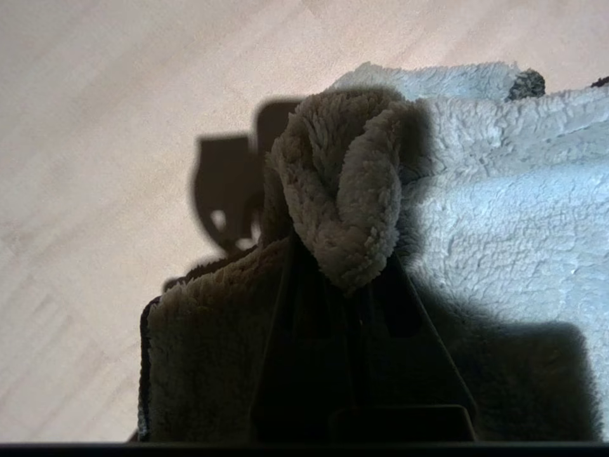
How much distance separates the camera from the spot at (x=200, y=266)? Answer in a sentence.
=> From the look of it, the spot at (x=200, y=266) is 156 millimeters from the camera.
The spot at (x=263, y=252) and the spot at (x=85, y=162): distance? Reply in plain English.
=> Straight-line distance, the spot at (x=263, y=252) to the spot at (x=85, y=162): 81 millimeters.
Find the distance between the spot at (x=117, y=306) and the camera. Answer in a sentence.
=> The distance from the camera to the spot at (x=117, y=306) is 159 millimeters.
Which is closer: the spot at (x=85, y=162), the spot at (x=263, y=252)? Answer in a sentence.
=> In the comparison between the spot at (x=85, y=162) and the spot at (x=263, y=252), the closer to the camera is the spot at (x=263, y=252).
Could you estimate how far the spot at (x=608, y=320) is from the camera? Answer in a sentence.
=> From where the picture was taken, the spot at (x=608, y=320) is about 134 millimeters away.
